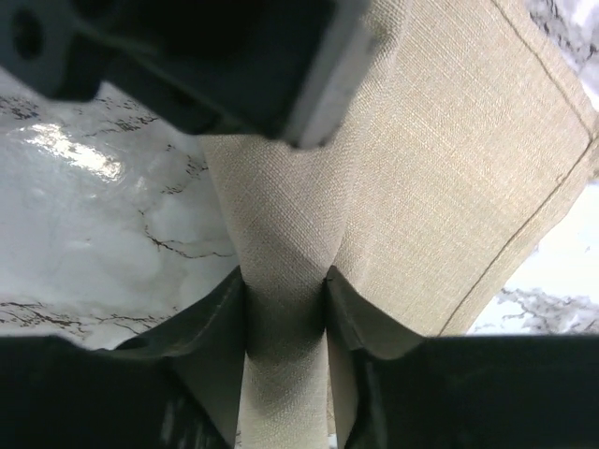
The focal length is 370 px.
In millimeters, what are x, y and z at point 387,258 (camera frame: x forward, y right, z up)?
(173, 40, -15)

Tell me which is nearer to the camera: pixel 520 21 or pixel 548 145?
pixel 520 21

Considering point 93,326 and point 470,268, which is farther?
point 470,268

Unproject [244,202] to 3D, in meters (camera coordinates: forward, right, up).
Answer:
(0.124, -0.019, 0.008)

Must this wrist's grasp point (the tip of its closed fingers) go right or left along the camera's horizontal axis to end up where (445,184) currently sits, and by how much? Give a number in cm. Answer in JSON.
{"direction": "right", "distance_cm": 7.2}

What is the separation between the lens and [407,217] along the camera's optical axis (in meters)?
0.168

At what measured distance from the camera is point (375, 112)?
5.66 inches

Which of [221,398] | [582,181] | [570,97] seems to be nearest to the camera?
[221,398]

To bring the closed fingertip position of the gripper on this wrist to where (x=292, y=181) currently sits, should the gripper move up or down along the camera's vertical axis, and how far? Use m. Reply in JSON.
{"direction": "up", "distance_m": 0.034}

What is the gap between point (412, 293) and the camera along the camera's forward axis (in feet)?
0.608

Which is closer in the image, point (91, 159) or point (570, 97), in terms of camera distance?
point (91, 159)

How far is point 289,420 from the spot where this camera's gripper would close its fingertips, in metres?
0.061

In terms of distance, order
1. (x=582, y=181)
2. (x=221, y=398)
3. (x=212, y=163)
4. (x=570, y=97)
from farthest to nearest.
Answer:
(x=582, y=181)
(x=570, y=97)
(x=212, y=163)
(x=221, y=398)

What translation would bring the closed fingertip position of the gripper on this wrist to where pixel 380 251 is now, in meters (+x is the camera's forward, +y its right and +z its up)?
(0.021, 0.042, 0.008)

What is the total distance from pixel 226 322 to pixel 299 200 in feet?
0.152

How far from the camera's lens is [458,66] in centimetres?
14.8

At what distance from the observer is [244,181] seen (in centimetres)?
12.1

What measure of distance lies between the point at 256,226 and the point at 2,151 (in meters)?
0.086

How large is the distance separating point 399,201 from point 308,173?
5.8 cm

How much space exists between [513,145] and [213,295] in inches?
5.88

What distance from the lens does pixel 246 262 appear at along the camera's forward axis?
0.131 m

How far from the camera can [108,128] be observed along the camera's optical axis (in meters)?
0.124

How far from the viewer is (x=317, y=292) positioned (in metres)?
0.138

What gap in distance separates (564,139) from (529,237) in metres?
0.051

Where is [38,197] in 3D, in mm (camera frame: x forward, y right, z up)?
(126, -91, 10)

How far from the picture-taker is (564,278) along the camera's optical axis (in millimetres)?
212

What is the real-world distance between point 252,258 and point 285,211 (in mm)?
21
